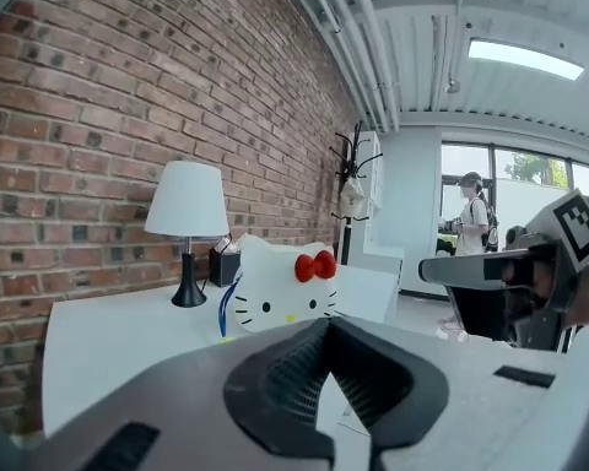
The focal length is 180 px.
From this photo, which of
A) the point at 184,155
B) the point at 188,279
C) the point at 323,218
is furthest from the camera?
the point at 323,218

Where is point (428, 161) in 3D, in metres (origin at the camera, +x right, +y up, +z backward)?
(1.968, 1.117, -2.190)

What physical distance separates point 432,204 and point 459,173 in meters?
0.826

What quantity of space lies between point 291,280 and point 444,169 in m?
3.242

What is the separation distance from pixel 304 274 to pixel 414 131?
10.290ft

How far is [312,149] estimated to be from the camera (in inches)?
48.20

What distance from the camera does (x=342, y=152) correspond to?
1708 mm

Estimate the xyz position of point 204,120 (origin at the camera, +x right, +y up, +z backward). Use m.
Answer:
(-0.338, 0.407, -0.588)

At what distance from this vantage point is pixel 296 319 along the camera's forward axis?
39.8cm

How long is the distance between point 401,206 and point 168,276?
9.036 ft

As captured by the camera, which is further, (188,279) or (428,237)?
(428,237)

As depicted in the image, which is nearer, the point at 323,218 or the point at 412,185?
the point at 323,218

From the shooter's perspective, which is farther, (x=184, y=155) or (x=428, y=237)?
(x=428, y=237)

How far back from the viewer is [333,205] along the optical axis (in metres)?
1.644

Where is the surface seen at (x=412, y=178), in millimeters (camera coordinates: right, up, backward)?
(1730, 852, -2317)

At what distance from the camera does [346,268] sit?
105.8 centimetres

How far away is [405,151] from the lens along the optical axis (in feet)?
7.733

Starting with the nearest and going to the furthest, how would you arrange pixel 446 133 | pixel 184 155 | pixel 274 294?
1. pixel 274 294
2. pixel 184 155
3. pixel 446 133

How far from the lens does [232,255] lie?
2.119 ft

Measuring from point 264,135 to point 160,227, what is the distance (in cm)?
68.0

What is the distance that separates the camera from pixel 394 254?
1.609 m

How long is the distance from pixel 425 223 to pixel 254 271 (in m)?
2.704

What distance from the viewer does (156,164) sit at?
49.5 cm
